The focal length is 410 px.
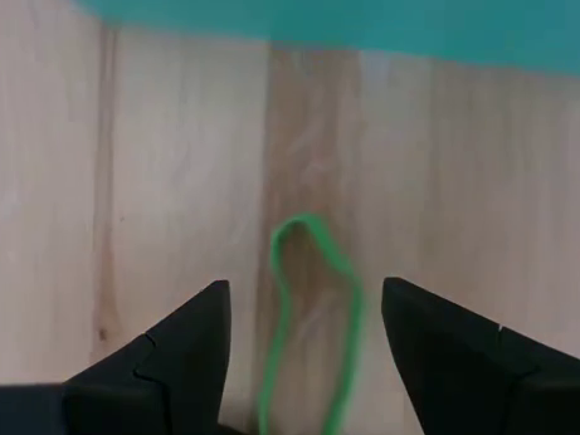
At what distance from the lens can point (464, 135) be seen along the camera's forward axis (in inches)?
4.67

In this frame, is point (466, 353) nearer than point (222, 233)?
Yes

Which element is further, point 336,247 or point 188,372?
point 336,247

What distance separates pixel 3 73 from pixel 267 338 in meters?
0.106

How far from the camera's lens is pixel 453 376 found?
74 millimetres

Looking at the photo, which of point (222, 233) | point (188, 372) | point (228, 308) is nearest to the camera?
point (188, 372)

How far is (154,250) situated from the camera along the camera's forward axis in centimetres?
11.4

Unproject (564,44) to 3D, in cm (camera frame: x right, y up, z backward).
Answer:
(7.7, 4.9, -11.9)

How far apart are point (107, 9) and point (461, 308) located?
0.381ft

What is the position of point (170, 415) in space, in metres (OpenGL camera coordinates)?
(-0.018, -0.030, -0.059)

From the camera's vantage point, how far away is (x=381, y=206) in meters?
0.119

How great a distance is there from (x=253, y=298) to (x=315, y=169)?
0.041m

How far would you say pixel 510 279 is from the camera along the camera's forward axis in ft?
0.404

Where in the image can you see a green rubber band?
(312, 319)

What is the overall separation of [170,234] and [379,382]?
7.6 centimetres

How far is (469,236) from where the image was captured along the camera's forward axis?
121 mm

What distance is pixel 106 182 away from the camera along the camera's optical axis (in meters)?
0.112

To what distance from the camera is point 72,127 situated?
110 millimetres
